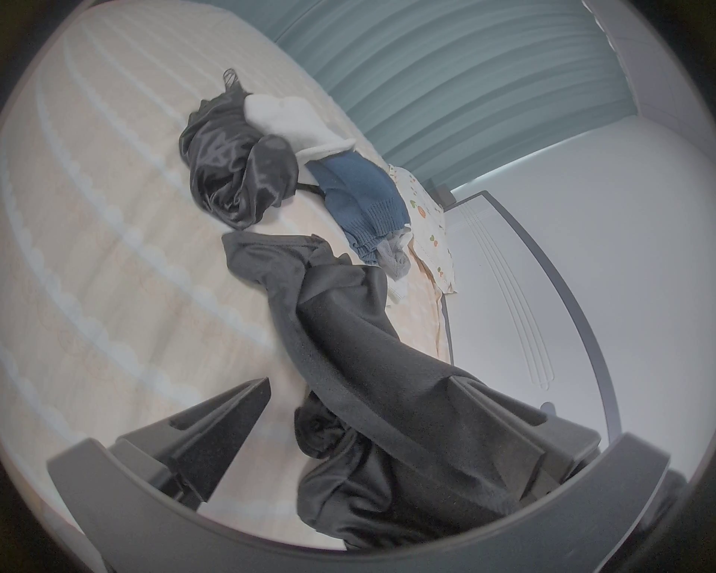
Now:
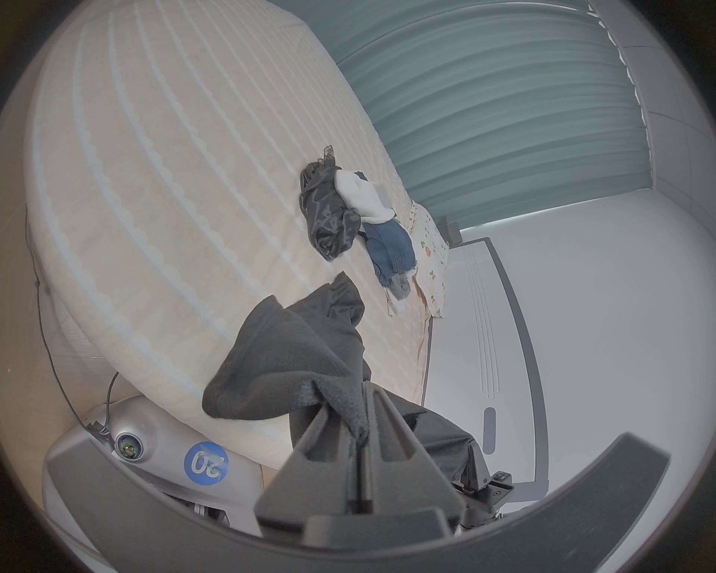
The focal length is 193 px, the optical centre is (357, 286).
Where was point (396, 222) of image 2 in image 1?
[363, 155]
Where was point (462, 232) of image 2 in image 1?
[454, 192]
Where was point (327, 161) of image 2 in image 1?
[230, 89]
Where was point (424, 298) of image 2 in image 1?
[429, 272]
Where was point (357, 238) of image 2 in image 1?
[305, 195]
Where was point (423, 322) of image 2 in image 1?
[434, 303]
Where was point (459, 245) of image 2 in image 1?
[454, 206]
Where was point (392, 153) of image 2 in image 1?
[355, 120]
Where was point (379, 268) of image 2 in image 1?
[354, 237]
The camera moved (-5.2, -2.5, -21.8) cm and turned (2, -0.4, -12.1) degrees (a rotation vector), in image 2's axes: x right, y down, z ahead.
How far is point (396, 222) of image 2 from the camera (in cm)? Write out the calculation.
Match in image 1: (363, 155)
Lens distortion: too large to triangulate
Depth by eye ~ 51.4 cm
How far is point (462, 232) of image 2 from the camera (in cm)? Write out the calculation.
Match in image 1: (454, 192)
Lens distortion: too large to triangulate
Depth by eye ~ 153.9 cm
